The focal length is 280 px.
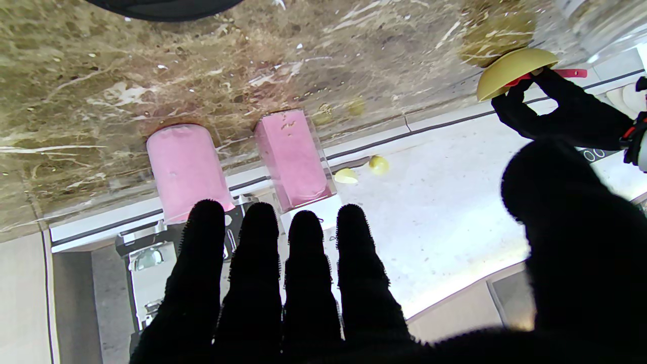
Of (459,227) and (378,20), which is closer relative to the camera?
(378,20)

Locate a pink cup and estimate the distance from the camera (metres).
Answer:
[185, 167], 0.242 metres

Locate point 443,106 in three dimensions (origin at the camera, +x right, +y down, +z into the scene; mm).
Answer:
(252, -145, 536)

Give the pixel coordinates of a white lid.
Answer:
(311,211)

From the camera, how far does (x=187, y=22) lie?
5.58 inches

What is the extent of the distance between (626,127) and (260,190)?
1.705 ft

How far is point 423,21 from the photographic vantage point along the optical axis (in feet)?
0.710

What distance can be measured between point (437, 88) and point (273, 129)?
26.6 centimetres

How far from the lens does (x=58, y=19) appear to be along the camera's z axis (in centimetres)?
11.6

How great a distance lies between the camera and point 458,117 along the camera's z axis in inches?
24.11

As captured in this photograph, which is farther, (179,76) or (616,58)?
(616,58)

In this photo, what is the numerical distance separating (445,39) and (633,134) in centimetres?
26.1

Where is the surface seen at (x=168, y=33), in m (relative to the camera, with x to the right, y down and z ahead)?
(-0.076, -0.078, 0.144)

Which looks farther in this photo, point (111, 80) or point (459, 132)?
point (459, 132)

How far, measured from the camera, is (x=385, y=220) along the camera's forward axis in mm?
536

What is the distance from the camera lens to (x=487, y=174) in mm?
579

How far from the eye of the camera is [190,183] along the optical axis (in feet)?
0.790

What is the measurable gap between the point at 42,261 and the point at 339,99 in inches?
20.93

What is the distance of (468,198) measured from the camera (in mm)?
562
